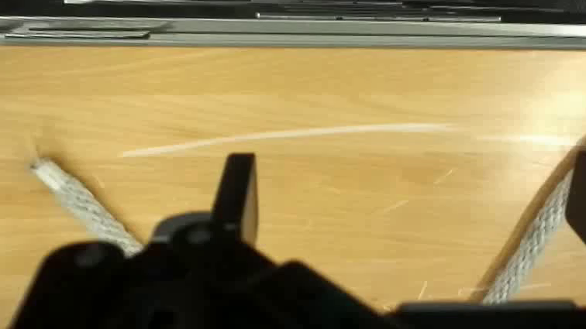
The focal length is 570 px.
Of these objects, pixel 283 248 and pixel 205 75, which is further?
pixel 283 248

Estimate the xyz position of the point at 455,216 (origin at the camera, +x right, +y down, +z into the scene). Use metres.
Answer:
(0.122, 0.039, 0.421)

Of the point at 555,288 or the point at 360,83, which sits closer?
the point at 360,83

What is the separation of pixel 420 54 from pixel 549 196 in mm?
151

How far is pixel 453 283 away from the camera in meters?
0.44

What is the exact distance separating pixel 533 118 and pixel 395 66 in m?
0.11

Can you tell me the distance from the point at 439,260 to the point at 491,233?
4.5 centimetres

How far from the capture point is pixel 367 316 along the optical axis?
8.4 cm

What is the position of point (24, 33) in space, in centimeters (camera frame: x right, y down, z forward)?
(-17.3, -8.5, 37.7)

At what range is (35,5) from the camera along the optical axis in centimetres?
40.3

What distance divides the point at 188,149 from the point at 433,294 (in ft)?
0.72

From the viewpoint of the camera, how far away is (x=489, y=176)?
16.24 inches

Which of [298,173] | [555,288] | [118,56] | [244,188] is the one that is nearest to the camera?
[244,188]

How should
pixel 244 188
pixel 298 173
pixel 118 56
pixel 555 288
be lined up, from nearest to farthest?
1. pixel 244 188
2. pixel 118 56
3. pixel 298 173
4. pixel 555 288

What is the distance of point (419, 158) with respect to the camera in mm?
405

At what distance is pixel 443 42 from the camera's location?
1.261 feet

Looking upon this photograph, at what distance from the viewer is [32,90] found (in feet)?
1.24

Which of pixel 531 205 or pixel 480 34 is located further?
pixel 531 205

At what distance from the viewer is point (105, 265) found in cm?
10.4

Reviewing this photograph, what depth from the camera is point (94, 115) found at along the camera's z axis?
15.15 inches

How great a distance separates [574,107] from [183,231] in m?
0.36

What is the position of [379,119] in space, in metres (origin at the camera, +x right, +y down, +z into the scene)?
(0.061, -0.031, 0.394)

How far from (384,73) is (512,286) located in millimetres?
199
